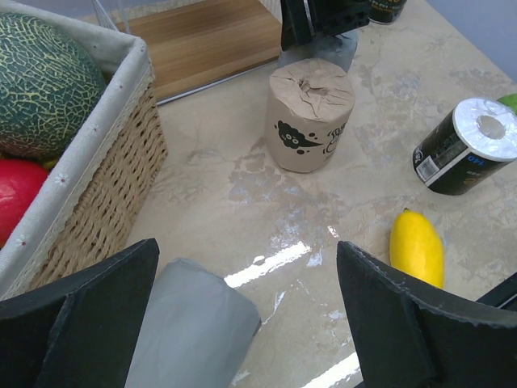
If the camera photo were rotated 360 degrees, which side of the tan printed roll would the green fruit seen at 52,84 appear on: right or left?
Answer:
left
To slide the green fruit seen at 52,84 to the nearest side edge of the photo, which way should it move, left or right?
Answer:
left
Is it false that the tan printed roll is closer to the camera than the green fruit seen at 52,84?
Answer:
yes
